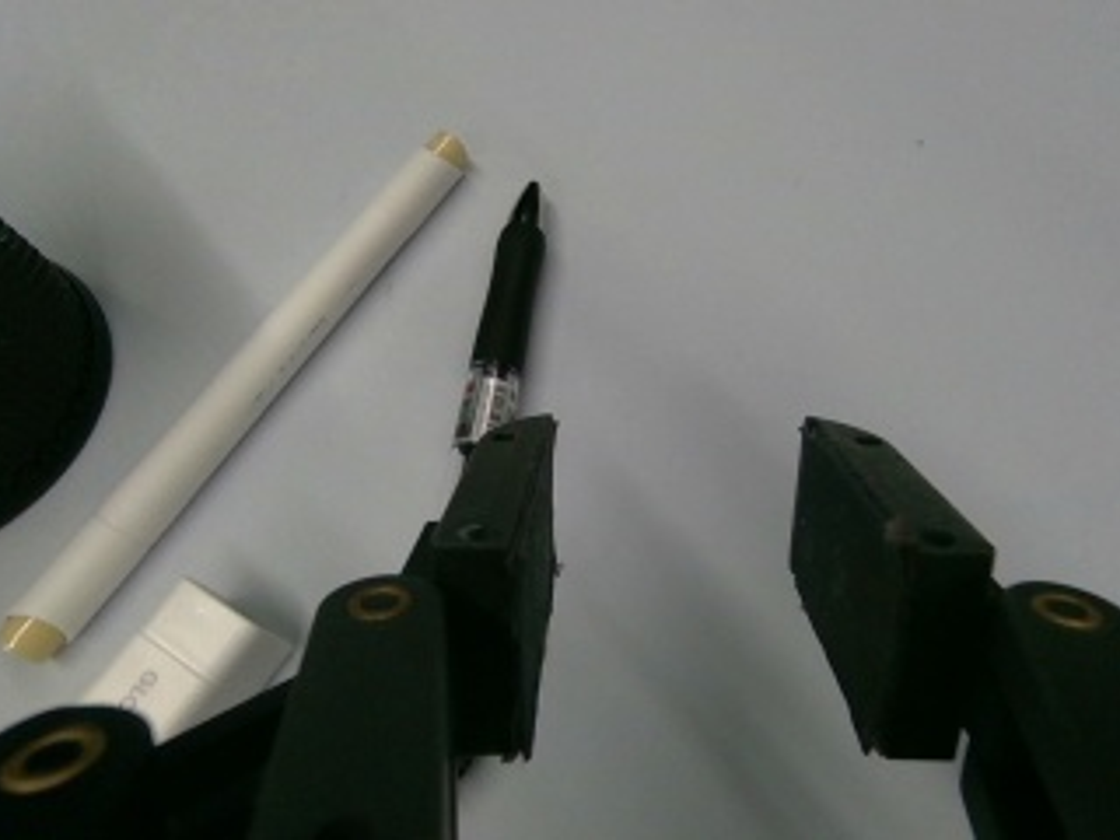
Question: If the white pen at [155, 491] were pushed directly away from the black pen at [491, 393], would it move to the right or left in the image?
Answer: left

Question: Rotate the picture 270 degrees clockwise. Does the white pen at [155, 491] end up below or above the black pen at [491, 393]?
Answer: below

